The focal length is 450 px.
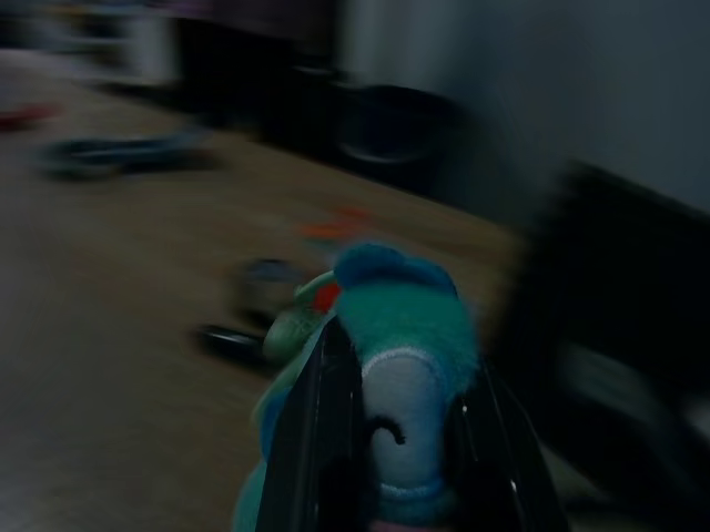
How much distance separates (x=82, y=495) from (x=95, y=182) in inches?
10.98

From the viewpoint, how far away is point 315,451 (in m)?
0.065

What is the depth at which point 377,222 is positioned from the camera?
0.388 metres

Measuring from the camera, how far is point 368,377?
0.243ft

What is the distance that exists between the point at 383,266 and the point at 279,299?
18.5 cm

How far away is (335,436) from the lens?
6.6 cm

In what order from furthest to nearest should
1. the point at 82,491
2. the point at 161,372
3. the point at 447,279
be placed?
1. the point at 161,372
2. the point at 82,491
3. the point at 447,279

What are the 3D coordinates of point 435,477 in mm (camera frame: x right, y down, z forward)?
(12, 31, 69)

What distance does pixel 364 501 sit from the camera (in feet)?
0.228

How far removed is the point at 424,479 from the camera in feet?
0.225

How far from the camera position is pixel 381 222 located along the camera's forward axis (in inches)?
15.31

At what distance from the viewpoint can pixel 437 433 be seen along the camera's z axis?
71 mm

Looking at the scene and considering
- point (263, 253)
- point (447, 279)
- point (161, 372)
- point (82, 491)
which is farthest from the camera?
point (263, 253)

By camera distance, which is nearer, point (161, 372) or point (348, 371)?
point (348, 371)

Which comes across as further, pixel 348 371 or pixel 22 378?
pixel 22 378

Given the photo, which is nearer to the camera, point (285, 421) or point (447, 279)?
point (285, 421)

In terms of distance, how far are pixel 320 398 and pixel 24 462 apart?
18.8 cm

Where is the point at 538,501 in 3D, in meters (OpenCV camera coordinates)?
(0.025, 0.031, 0.062)

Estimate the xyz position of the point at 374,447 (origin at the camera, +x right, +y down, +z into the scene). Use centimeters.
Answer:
(0.3, 2.7, 7.1)

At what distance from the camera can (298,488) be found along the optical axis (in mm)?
62

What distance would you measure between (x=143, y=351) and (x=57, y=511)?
0.274 feet

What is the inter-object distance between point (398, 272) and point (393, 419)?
3.3 centimetres
